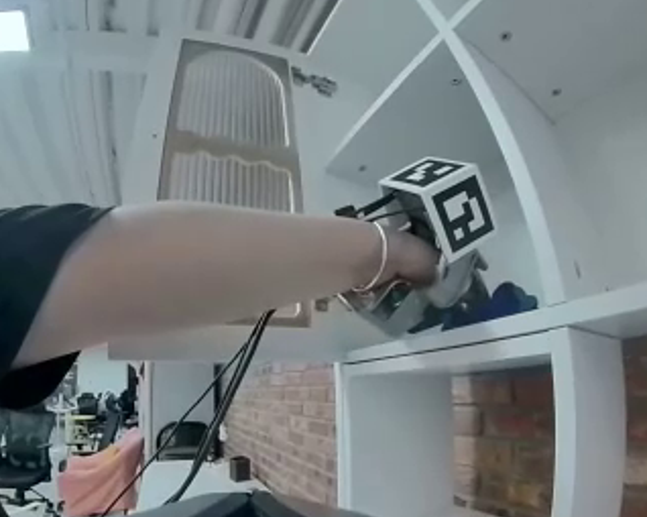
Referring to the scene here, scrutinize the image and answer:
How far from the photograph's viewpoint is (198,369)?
2194 mm

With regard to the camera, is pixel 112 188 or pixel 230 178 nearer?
pixel 230 178

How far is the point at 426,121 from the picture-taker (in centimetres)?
45.6

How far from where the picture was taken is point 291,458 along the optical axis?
1086mm

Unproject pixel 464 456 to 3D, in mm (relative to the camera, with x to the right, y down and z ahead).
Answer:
(296, 363, 511)

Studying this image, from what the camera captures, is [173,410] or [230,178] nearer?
[230,178]

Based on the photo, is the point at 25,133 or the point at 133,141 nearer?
the point at 133,141

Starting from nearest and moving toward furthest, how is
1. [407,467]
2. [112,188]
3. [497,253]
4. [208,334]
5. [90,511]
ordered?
[208,334], [407,467], [497,253], [90,511], [112,188]

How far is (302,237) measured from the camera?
254 millimetres

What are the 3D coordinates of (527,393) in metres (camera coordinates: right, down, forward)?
(0.354, 0.201, 0.456)

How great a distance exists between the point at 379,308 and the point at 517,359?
0.13 metres

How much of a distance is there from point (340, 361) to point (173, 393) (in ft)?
7.06

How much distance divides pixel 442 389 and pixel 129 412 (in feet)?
12.01

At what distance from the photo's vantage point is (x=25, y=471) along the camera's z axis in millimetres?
1475

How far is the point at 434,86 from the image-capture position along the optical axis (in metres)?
0.40

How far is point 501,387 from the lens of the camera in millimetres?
500

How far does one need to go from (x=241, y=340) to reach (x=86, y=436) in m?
3.59

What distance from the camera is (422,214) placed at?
27.7cm

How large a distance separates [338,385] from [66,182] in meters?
2.89

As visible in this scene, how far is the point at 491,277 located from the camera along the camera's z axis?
514 millimetres

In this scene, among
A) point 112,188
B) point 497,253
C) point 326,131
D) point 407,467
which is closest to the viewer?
point 407,467

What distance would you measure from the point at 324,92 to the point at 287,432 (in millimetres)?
1191

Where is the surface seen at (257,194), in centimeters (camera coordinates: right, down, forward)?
(-9.5, -9.7, 46.1)
